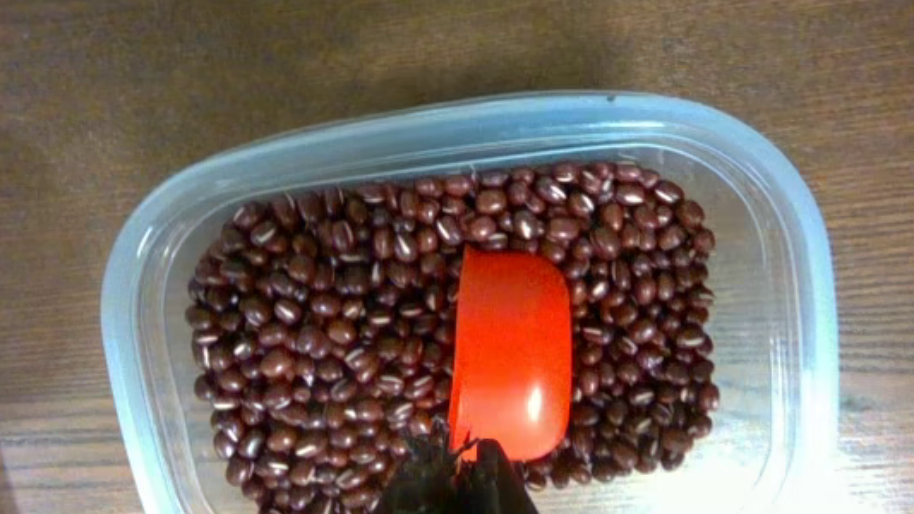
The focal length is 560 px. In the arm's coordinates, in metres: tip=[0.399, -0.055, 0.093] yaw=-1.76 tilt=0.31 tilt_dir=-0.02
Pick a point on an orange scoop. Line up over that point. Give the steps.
Orange scoop: at (513, 334)
Spot straight below the gripper: (472, 400)
Offset right in the image: about 0.009 m
Offset up in the image: about 0.014 m
Image right, in the arm's axes = (cos(yaw), sin(yaw)) = (cos(-1.76), sin(-1.76)) = (-0.188, -0.982)
Image up, in the arm's axes = (-sin(yaw), cos(yaw)) = (0.982, -0.188)
Move = offset right * image right + offset up * image up = 0.009 * (-0.188, -0.982) + 0.014 * (0.982, -0.188) = (0.012, -0.011) m
Goal = tip + move = (0.399, -0.055) + (0.012, -0.011) = (0.411, -0.066) m
Length of the move = sqrt(0.012^2 + (-0.011)^2) = 0.016 m
Lined up already (within 0.02 m)? 0.016 < 0.02, so yes
